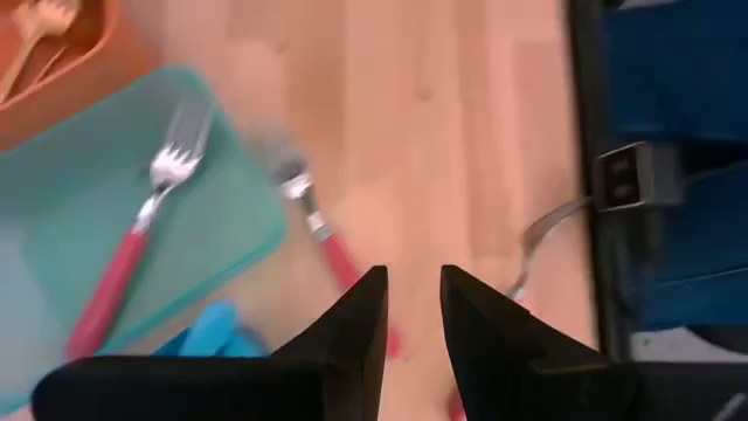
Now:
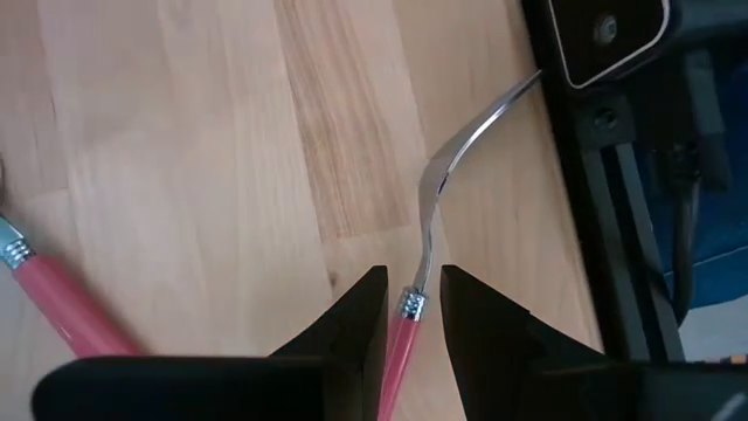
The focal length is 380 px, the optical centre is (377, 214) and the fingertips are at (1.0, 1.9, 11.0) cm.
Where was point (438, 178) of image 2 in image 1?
[532, 239]
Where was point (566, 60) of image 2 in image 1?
[602, 197]
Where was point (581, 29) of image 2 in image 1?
[611, 186]
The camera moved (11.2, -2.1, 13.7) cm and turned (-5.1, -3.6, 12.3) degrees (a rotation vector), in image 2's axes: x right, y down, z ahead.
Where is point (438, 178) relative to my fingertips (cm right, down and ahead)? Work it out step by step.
Match in image 1: (532, 239)
Lens distortion: small
Without the rotation = (532, 239) rotated by (5.1, 3.6, -12.3) degrees = (559, 168)
Shift in x = 559 - 438 = 121 px
Pixels from centre = 559 - 377 = 182 px
Depth = (focal length · move right - pixels from centre · move ahead) / shift = (380 · 11.2 - 182 · 13.7) / 121 = (4256 - 2493.4) / 121 = 1762.6 / 121 = 14.6 cm
Right of the camera = (x - centre x) · depth / focal length = (438 - 377) · 14.6 / 380 = 2.3 cm
Down from the camera = (y - centre y) · depth / focal length = (178 - 214) · 14.6 / 380 = -1.4 cm
From the fingertips = (right, down, depth) - fingertips = (2.3, -1.4, 14.6) - (1.0, 1.9, 11.0) = (1.3, -3.3, 3.6) cm
Between the fingers? no
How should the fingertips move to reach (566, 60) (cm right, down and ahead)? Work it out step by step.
Match in image 1: (602, 197)
Lens distortion: too large to triangulate
Depth by eye ≈ 13.1 cm
Right of the camera = (x - centre x) · depth / focal length = (566 - 377) · 13.1 / 380 = 6.5 cm
Down from the camera = (y - centre y) · depth / focal length = (60 - 214) · 13.1 / 380 = -5.3 cm
From the fingertips = (right, down, depth) - fingertips = (6.5, -5.3, 13.1) - (1.0, 1.9, 11.0) = (5.5, -7.2, 2.1) cm
Between the fingers? no
